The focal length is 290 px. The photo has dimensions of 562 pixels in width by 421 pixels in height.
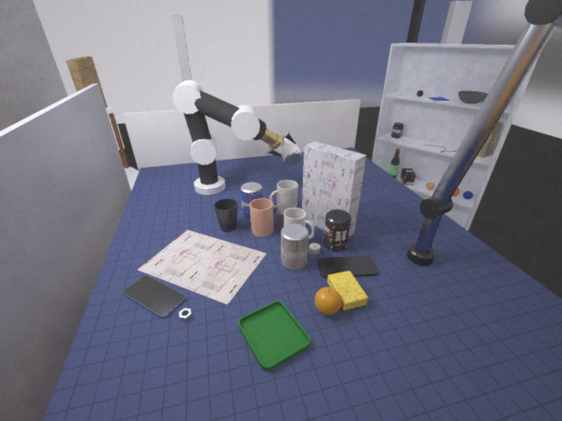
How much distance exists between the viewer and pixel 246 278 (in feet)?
2.565

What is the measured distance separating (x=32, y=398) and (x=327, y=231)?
76.2cm

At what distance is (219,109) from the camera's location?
38.86 inches

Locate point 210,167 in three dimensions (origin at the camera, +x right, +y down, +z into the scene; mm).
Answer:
(-279, -168, 1150)

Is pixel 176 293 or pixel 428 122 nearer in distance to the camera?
pixel 176 293

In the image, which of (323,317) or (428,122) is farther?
(428,122)

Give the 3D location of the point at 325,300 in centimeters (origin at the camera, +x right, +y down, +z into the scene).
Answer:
(9.9, 20.2, 65.3)

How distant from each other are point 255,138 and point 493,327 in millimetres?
861

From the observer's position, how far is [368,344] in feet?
2.022

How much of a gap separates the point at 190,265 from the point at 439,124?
6.048 feet

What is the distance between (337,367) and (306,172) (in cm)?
55.3

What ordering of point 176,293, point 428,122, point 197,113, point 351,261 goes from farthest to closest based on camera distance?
1. point 428,122
2. point 197,113
3. point 351,261
4. point 176,293

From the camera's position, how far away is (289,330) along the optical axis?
643 millimetres

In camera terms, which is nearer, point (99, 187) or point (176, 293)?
point (176, 293)

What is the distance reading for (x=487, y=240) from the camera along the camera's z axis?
79.42 inches

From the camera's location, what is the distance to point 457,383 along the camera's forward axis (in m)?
0.547

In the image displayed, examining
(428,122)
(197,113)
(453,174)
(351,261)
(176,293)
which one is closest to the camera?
(453,174)

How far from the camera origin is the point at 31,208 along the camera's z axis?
671mm

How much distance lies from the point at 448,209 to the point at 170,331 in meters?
0.727

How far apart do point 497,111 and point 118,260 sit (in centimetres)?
99.6

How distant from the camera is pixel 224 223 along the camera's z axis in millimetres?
938

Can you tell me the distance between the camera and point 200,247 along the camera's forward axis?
2.933 ft

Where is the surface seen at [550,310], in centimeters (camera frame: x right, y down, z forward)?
(63.5, 23.7, 68.7)
